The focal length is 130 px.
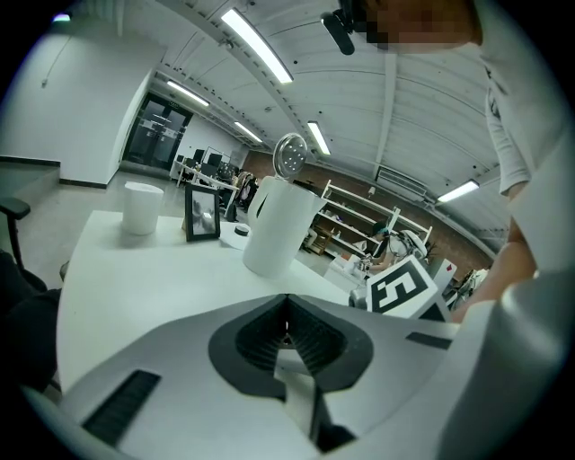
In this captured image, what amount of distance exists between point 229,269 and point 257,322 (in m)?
0.26

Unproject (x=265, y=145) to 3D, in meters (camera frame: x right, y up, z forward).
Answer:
(-0.791, 3.116, 4.520)

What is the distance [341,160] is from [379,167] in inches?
49.24

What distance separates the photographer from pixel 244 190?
3498 millimetres

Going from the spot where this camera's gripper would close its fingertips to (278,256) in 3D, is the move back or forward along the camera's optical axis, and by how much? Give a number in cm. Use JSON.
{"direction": "forward", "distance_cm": 21.6}

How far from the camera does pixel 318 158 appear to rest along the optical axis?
424.6cm

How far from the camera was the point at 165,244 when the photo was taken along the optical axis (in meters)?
0.26

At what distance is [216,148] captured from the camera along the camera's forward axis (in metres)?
4.32

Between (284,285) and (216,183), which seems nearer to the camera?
(284,285)

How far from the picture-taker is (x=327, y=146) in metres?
2.88

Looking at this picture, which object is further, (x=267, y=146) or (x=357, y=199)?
(x=267, y=146)

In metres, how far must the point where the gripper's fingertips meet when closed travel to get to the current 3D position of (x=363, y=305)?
0.08

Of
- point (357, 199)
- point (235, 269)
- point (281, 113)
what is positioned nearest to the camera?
point (235, 269)

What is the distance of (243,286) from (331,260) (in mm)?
3600

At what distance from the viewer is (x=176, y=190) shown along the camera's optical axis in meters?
3.21

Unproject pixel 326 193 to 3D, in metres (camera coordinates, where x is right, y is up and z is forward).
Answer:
(1.218, 1.125, 4.006)

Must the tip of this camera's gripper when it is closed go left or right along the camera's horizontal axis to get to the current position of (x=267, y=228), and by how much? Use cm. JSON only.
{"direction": "left", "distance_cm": 5.4}

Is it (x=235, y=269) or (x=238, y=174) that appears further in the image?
(x=238, y=174)

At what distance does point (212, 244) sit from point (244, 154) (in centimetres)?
570.6

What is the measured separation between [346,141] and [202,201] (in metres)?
3.63

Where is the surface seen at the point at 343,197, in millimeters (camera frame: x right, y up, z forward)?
(1754, 1021, 3960)

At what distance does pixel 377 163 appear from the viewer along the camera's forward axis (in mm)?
2680

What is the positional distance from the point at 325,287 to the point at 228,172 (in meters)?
2.84

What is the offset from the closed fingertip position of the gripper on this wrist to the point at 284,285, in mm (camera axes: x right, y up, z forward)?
(-15, -91, 229)

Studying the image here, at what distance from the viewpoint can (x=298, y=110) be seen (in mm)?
2393

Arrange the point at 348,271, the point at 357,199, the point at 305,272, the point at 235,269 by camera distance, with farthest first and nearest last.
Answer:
the point at 357,199 > the point at 348,271 > the point at 305,272 > the point at 235,269

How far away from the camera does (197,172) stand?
2.77m
